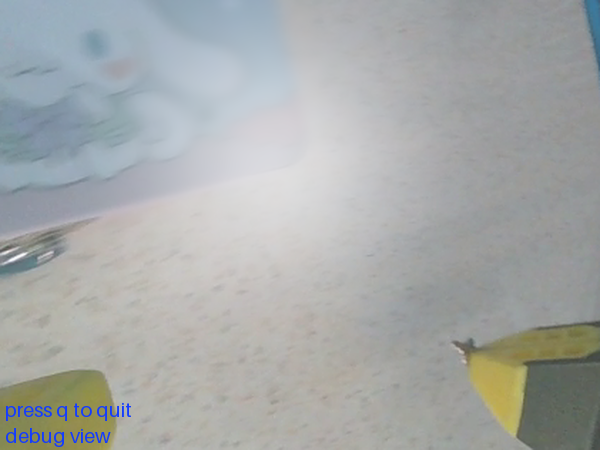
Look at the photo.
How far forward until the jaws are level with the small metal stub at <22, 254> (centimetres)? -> 7.4
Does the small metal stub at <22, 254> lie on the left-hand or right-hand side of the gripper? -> left
